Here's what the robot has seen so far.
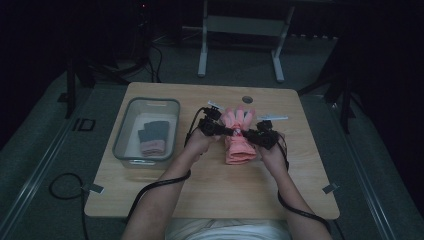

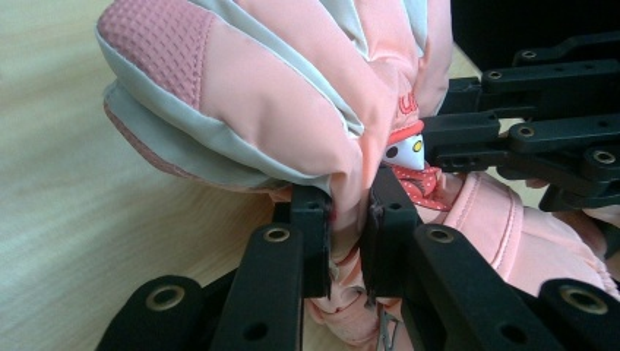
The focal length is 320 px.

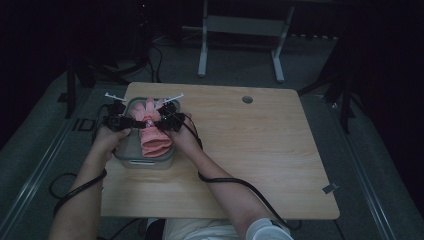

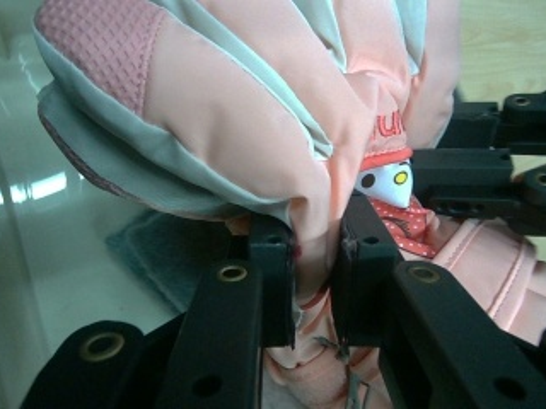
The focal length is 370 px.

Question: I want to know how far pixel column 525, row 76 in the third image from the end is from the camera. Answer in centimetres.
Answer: 12.6

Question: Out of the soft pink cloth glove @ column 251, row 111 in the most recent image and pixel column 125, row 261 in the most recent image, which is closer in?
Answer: soft pink cloth glove @ column 251, row 111 in the most recent image

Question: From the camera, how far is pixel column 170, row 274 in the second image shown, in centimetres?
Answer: 14.9

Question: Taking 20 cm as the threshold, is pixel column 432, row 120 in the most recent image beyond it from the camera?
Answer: nope

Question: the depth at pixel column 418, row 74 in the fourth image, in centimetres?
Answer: 8.9

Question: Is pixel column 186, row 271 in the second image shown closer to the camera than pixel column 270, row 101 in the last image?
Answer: nope

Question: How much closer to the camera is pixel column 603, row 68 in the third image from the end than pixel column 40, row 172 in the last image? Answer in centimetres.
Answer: 4.3

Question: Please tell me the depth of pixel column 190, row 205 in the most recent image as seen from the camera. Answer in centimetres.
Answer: 8.4

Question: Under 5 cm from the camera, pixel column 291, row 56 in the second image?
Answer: nope

